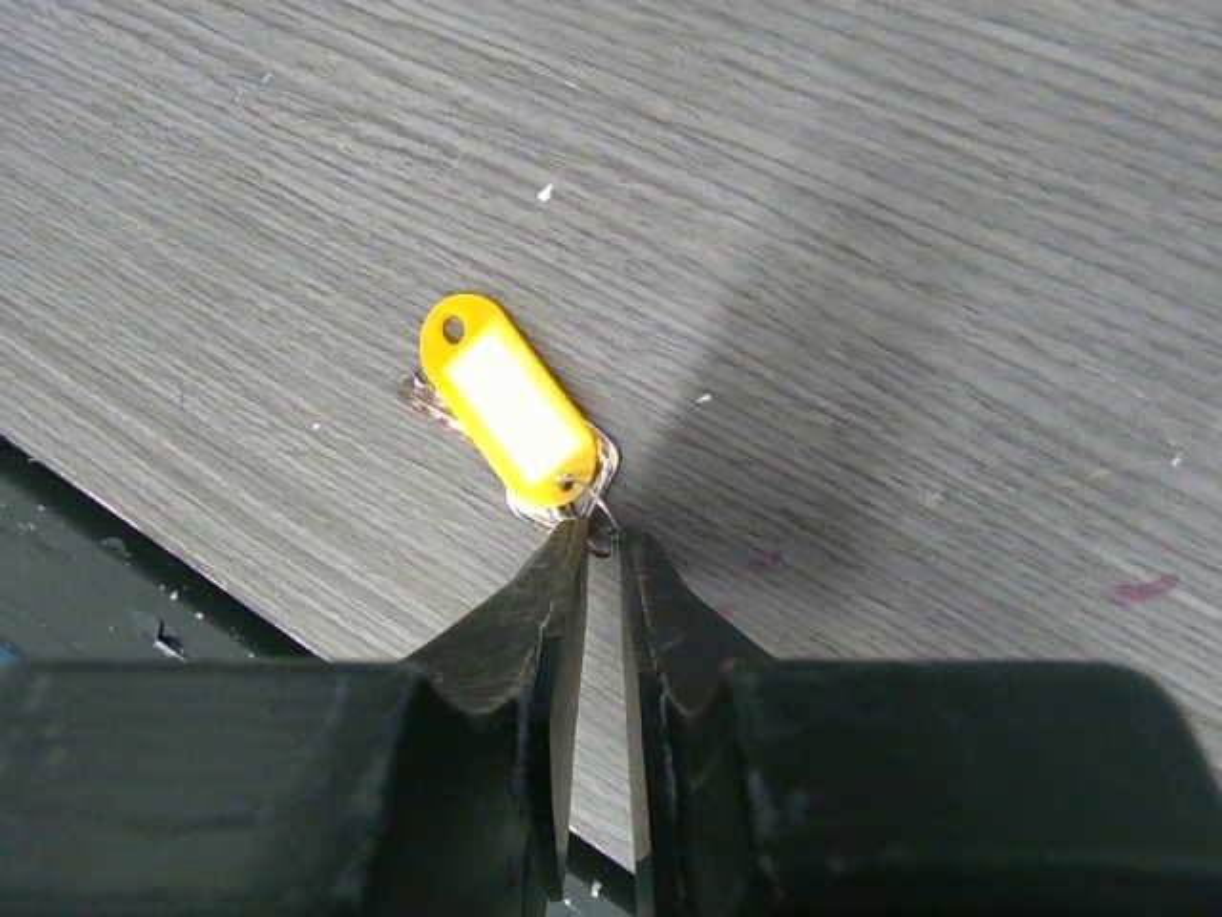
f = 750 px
I'd like the real length of the white label at (x=506, y=402), please.
About 3.1cm.
